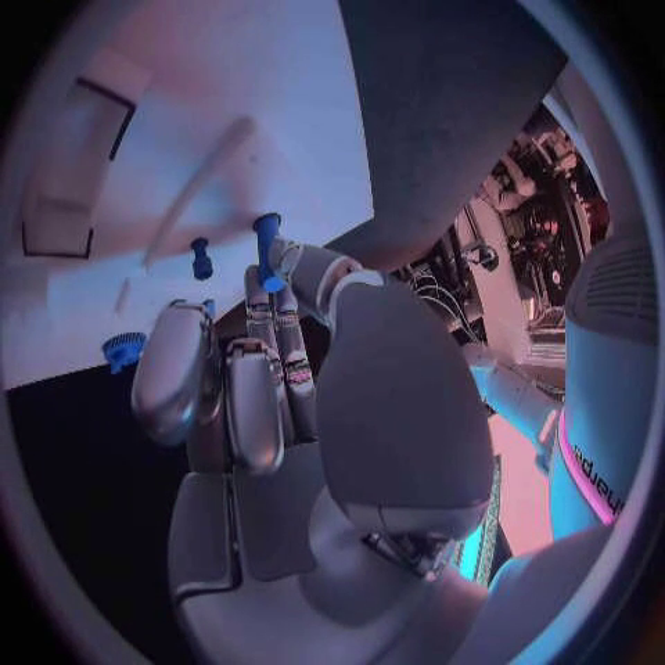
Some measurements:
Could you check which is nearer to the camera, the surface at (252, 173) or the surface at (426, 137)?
surface at (252, 173)
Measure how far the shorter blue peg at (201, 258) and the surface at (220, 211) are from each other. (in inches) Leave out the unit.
1.1
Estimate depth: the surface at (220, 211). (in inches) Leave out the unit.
3.8
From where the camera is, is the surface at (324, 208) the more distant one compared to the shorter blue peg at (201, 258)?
yes
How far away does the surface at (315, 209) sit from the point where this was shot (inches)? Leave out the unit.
5.9
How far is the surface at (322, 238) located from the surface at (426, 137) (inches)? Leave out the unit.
5.3
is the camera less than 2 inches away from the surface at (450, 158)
no
